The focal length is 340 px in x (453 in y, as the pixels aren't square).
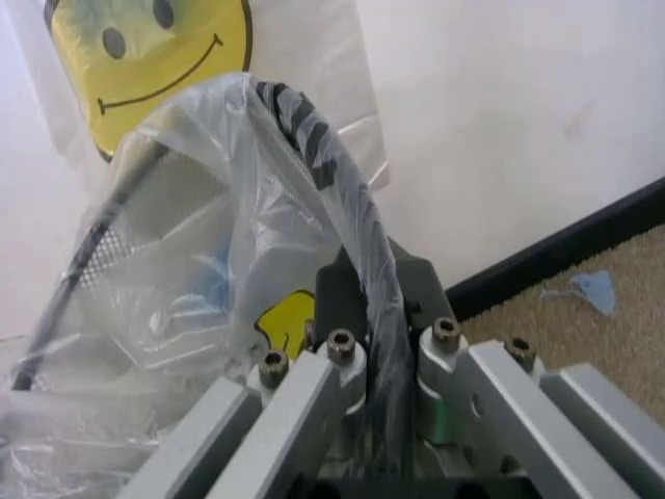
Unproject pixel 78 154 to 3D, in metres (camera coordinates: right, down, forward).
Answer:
(-0.228, -0.068, 0.305)

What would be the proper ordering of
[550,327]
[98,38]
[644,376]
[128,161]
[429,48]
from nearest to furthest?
[128,161] < [98,38] < [429,48] < [644,376] < [550,327]

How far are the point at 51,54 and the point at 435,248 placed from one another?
0.402m

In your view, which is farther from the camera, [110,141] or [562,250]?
[562,250]

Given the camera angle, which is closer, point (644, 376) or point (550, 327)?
point (644, 376)

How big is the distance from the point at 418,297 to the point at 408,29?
261mm

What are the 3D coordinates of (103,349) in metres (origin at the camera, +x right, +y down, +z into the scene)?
(-0.135, 0.043, 0.202)

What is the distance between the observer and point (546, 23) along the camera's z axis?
0.312 m

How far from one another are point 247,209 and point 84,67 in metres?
0.202

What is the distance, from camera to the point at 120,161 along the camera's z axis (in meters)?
0.176

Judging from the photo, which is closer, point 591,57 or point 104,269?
point 104,269

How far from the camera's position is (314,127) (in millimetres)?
112

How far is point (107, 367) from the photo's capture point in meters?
0.200

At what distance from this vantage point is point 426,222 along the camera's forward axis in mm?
402

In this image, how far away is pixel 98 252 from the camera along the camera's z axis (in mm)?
197

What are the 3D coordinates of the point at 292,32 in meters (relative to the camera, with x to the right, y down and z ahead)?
(-0.031, -0.142, 0.288)

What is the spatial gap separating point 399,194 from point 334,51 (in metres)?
0.138

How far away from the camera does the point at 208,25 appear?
10.37 inches

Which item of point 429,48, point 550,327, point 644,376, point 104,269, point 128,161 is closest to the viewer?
point 128,161

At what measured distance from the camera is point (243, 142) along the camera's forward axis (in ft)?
0.481

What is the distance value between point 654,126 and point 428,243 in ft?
0.875

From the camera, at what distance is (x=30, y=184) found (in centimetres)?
32.4

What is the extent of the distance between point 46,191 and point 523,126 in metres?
0.489
